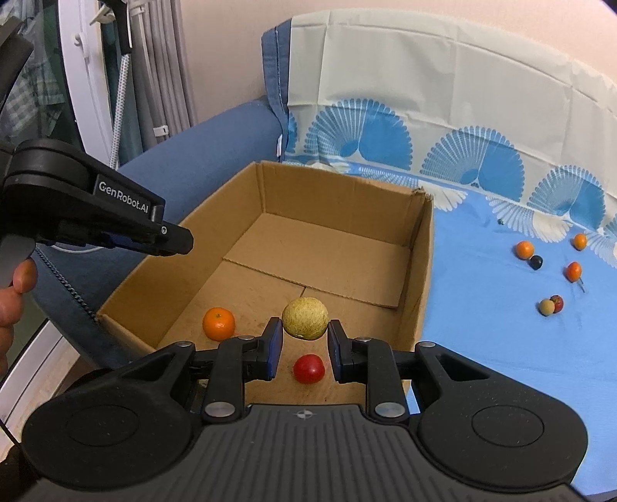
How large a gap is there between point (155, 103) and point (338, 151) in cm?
56.4

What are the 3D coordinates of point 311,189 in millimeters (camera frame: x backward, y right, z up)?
(-440, 9, 106)

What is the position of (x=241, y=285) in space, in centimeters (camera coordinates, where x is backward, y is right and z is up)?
(-38.6, -8.7, -3.6)

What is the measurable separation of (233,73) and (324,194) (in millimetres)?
710

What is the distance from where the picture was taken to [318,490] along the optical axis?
36 millimetres

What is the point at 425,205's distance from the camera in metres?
0.370

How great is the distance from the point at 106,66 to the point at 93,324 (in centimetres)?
85.6

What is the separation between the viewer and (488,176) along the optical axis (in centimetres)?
56.5

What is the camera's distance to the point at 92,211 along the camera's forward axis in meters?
0.095

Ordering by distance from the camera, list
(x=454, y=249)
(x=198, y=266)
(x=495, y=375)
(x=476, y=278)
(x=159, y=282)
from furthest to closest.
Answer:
(x=454, y=249) → (x=476, y=278) → (x=198, y=266) → (x=159, y=282) → (x=495, y=375)

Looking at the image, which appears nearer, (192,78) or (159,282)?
(159,282)

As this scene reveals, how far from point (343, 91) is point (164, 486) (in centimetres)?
69.9

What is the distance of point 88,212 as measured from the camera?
3.78 inches

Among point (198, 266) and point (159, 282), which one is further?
point (198, 266)

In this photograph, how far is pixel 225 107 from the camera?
917mm

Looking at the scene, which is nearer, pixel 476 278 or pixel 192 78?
pixel 476 278

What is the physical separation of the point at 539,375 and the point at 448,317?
0.552 ft

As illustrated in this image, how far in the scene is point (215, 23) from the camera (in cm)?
70.1

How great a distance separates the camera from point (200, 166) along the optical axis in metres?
0.438

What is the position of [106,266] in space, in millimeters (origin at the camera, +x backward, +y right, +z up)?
(-280, -234, -9)

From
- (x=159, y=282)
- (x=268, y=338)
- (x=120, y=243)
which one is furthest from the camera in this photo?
(x=159, y=282)

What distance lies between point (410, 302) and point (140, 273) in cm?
29.4

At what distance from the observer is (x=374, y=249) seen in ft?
1.421
